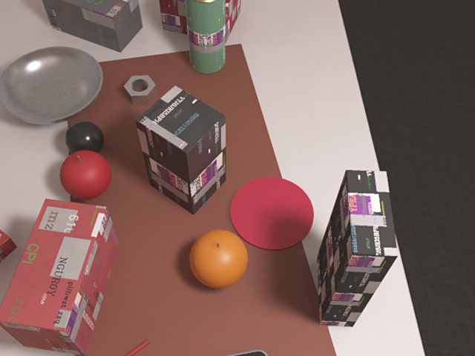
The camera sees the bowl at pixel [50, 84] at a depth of 745mm.
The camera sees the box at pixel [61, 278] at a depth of 497mm.
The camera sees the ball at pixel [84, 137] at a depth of 642mm.
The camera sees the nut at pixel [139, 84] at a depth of 741mm.
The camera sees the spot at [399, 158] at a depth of 1715mm.
